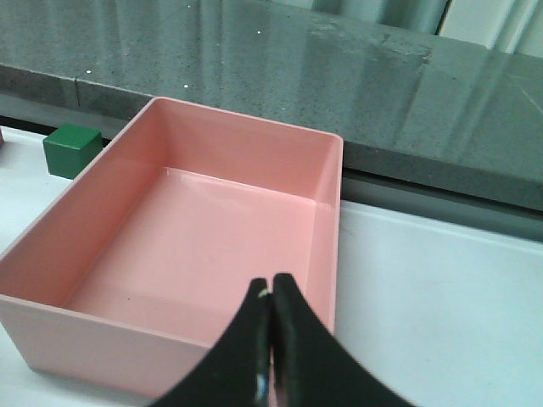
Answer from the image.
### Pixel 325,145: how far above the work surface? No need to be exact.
9 cm

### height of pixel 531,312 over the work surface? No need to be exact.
0 cm

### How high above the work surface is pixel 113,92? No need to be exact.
9 cm

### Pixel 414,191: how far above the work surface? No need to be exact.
4 cm

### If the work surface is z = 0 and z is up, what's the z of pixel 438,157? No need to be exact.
9 cm

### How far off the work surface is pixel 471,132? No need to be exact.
9 cm

